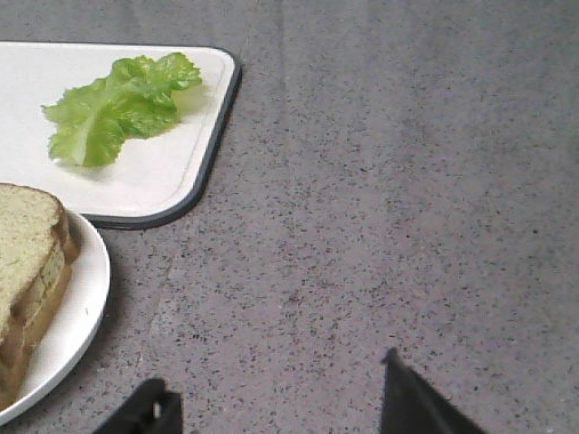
Is a small rightward camera yaw a good way to centre the lettuce?
no
If this photo were rotated 180 degrees, would the lettuce end up right of centre?
yes
